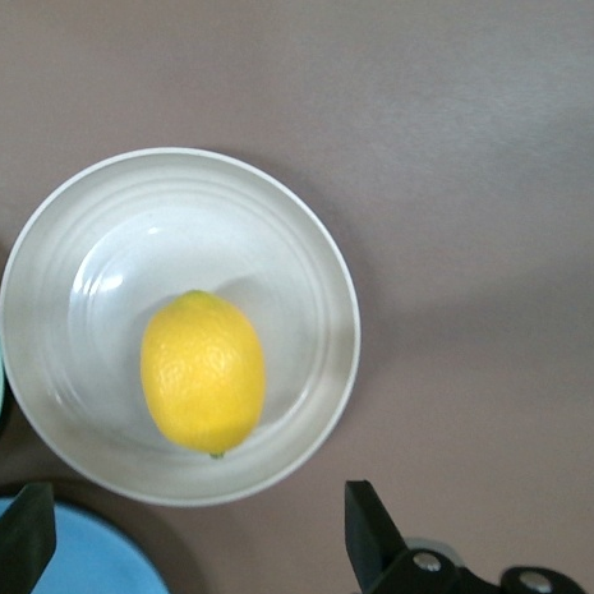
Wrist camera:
grip width for the lemon located at (202, 357) = 6.1 centimetres
